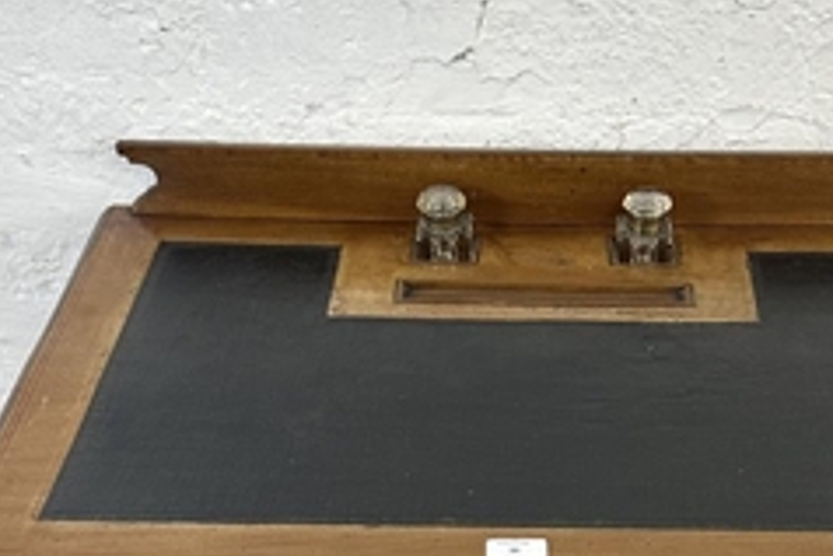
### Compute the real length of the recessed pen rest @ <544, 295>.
around 0.23 metres

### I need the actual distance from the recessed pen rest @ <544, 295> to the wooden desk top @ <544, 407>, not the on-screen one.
About 0.16 metres.

